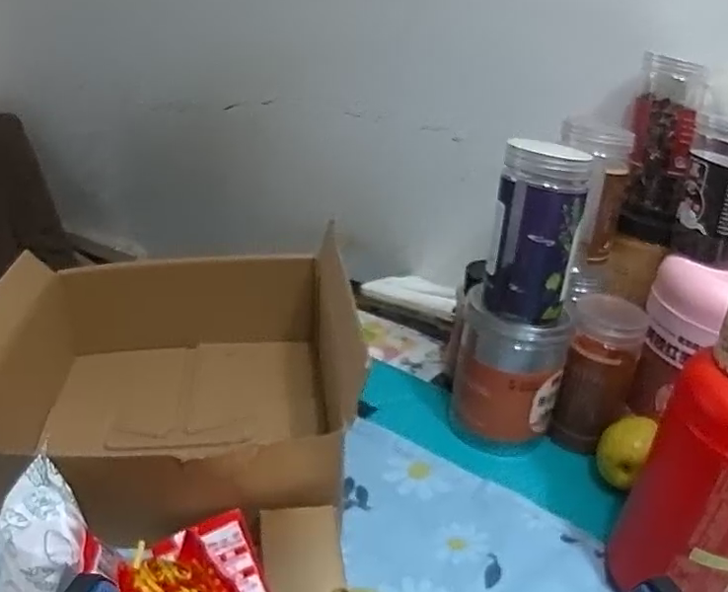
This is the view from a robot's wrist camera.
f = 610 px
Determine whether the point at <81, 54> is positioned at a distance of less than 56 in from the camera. yes
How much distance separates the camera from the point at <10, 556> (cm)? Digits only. 23.7
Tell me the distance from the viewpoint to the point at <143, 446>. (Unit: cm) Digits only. 41.8
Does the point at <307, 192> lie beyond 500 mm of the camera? yes
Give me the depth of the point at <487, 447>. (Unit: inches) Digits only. 17.4
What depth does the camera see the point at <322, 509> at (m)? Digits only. 0.330
